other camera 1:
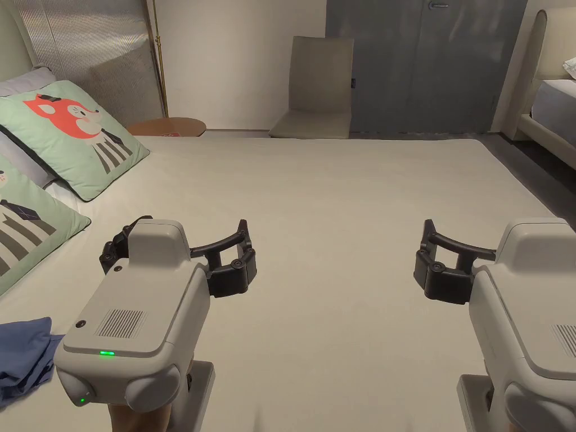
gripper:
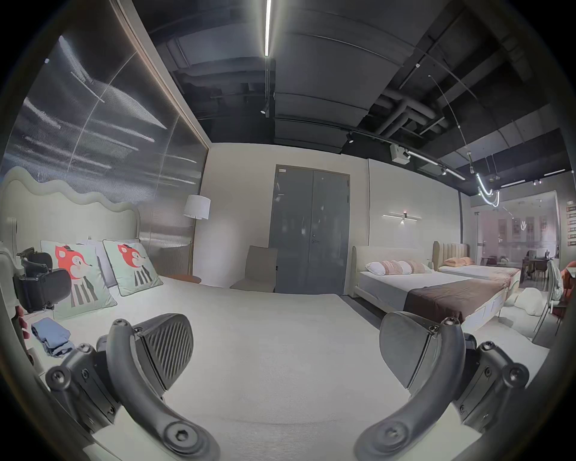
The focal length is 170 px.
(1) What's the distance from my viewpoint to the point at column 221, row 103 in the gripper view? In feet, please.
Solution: 9.3 ft
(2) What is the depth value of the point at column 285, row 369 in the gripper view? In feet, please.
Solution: 1.5 ft
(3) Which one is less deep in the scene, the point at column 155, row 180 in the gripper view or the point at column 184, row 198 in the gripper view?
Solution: The point at column 155, row 180 in the gripper view
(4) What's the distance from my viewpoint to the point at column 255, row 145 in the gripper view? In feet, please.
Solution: 9.8 ft
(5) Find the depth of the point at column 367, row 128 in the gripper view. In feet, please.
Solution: 10.2 ft
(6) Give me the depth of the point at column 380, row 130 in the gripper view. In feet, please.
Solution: 9.4 ft
